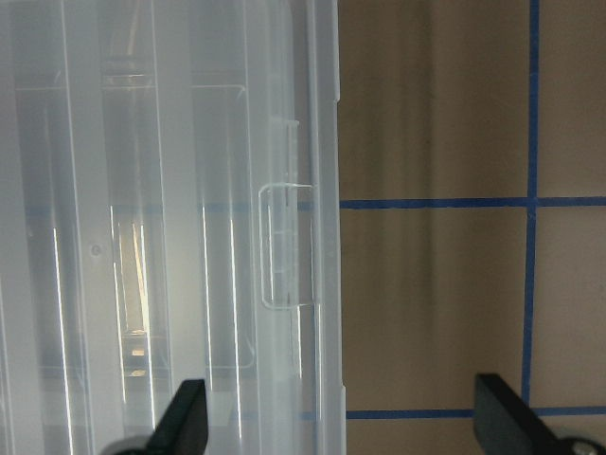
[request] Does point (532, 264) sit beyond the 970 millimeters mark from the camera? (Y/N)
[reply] N
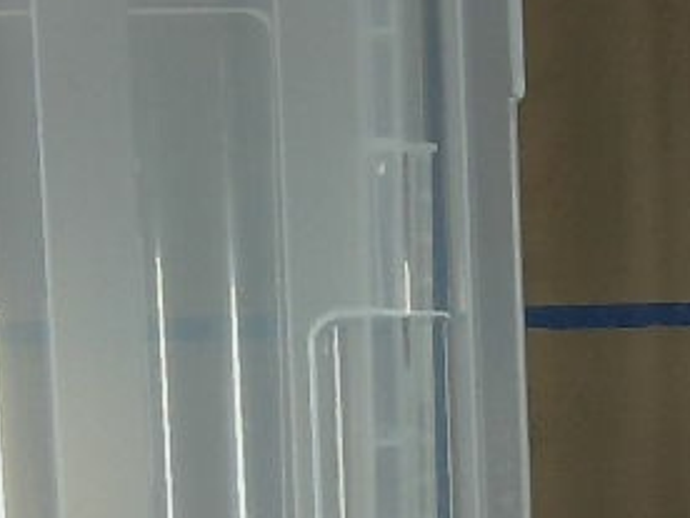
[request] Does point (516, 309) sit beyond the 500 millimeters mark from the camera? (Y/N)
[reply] N
